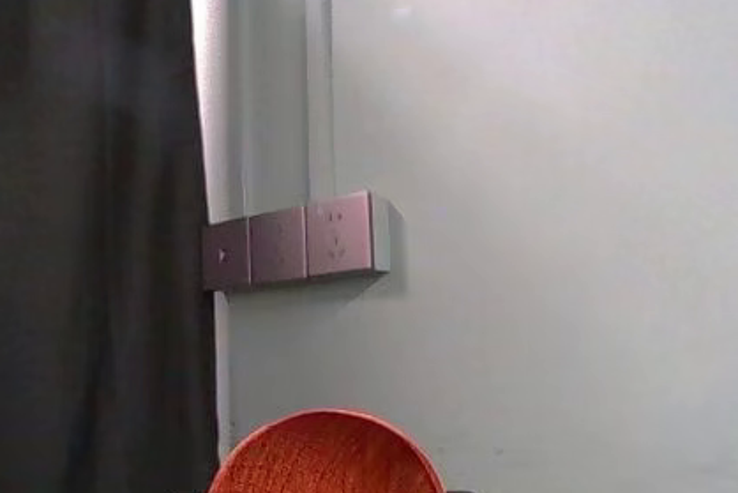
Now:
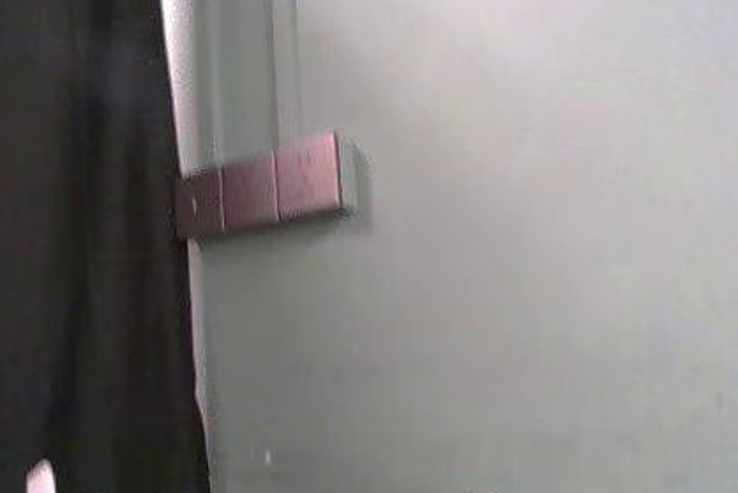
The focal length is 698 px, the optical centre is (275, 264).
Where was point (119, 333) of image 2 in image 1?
[139, 386]
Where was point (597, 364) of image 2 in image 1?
[649, 463]
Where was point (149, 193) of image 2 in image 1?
[174, 240]
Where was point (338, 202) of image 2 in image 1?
[369, 263]
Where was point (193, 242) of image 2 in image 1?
[220, 296]
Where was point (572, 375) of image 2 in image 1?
[620, 472]
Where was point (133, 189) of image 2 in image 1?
[158, 237]
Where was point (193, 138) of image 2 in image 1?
[222, 186]
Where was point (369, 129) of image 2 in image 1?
[405, 185]
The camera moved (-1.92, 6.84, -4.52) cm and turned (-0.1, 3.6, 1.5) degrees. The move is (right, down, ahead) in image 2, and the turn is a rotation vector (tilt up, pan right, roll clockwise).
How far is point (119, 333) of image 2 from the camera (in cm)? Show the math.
Match in image 1: (139, 386)
Lens distortion: small
Without the rotation = (139, 386) rotated by (0.1, -3.6, -1.5) degrees = (96, 391)
Disparity in y = 391 − 333 = 58 px
Pixels from centre = 391 − 264 = 127 px
Depth = (focal length × move down − pixels from centre × move ahead) / disparity = (698 × 6.84 − 127 × (-4.52)) / 58 = (4774.32 − (-574.04)) / 58 = 5348.36 / 58 = 92.2 cm
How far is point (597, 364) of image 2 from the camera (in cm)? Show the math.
Match in image 1: (649, 463)
Lens distortion: small
Without the rotation = (649, 463) rotated by (0.1, -3.6, -1.5) degrees = (599, 447)
Disparity in y = 447 − 364 = 83 px
Pixels from centre = 447 − 264 = 183 px
Depth = (focal length × move down − pixels from centre × move ahead) / disparity = (698 × 6.84 − 183 × (-4.52)) / 83 = (4774.32 − (-827.16)) / 83 = 5601.48 / 83 = 67.5 cm
